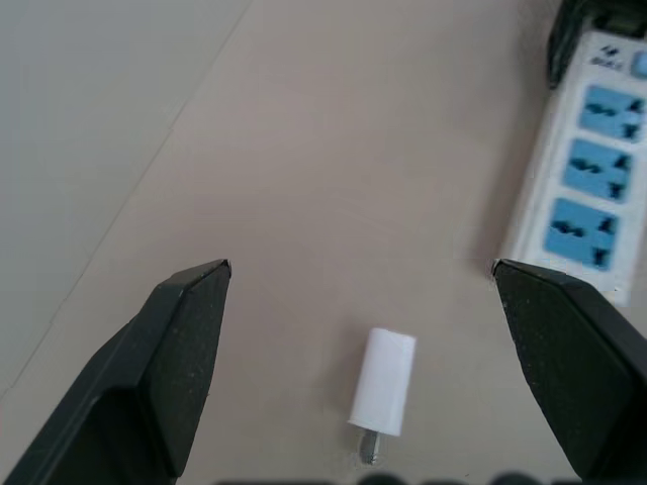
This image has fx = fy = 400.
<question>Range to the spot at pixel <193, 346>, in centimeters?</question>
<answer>about 7.5 centimeters</answer>
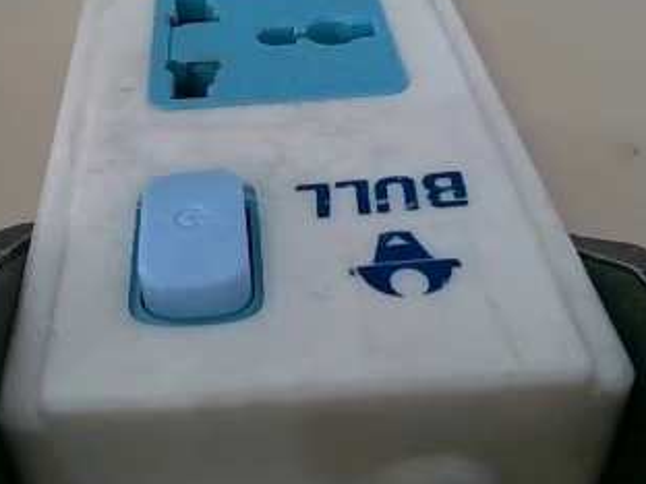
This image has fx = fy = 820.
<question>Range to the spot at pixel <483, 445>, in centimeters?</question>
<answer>about 7.4 centimeters</answer>
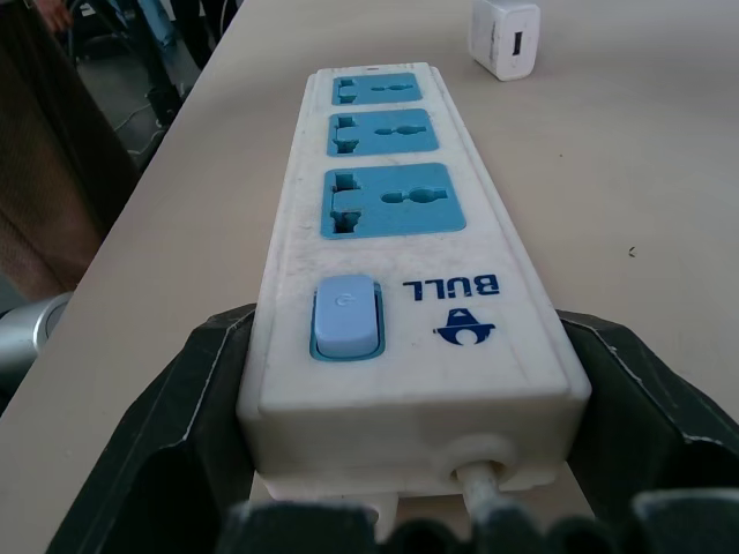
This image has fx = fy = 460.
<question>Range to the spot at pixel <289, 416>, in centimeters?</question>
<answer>about 6.8 centimeters</answer>
